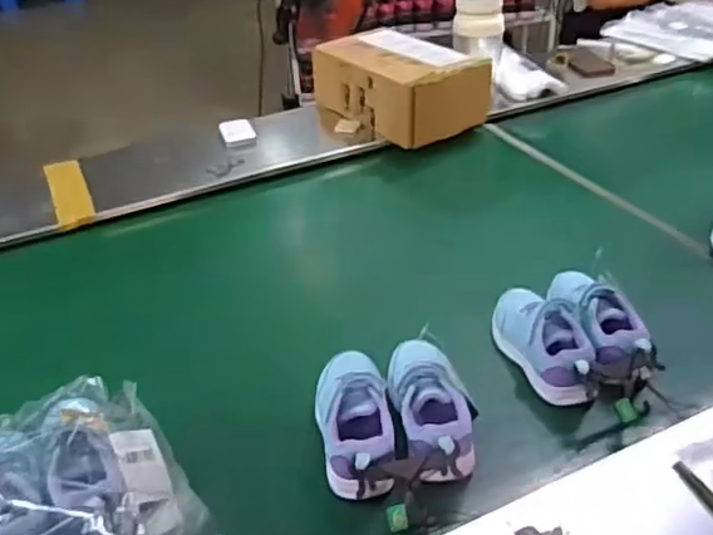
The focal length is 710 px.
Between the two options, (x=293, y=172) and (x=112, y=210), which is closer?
(x=112, y=210)

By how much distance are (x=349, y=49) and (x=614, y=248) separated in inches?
24.37

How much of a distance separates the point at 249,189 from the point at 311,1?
0.74 metres

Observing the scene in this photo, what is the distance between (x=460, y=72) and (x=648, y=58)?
0.56m

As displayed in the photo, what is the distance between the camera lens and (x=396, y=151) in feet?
4.22

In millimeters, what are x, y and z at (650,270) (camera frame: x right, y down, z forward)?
(439, 5, 1061)

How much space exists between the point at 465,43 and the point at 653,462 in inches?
38.07

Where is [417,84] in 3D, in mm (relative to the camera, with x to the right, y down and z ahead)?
(103, -308, 1199)

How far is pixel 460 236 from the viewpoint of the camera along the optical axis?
119.8cm

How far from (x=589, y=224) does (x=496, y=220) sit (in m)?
0.15

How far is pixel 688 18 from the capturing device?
161.7 centimetres

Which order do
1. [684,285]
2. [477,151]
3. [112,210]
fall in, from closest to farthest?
[684,285]
[112,210]
[477,151]

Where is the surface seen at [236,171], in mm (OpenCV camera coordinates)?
(-211, -169, 1251)

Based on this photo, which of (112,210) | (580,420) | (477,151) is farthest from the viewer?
(477,151)

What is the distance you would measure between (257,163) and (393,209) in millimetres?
255

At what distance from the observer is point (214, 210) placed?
1.21 metres

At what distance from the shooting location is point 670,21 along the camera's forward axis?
162.2 centimetres

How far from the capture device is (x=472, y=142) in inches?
51.12

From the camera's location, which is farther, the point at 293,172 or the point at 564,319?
the point at 293,172

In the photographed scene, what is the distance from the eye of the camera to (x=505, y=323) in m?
0.84

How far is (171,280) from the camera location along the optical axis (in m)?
1.17

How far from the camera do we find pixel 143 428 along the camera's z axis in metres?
0.73

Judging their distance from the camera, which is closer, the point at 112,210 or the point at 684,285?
the point at 684,285
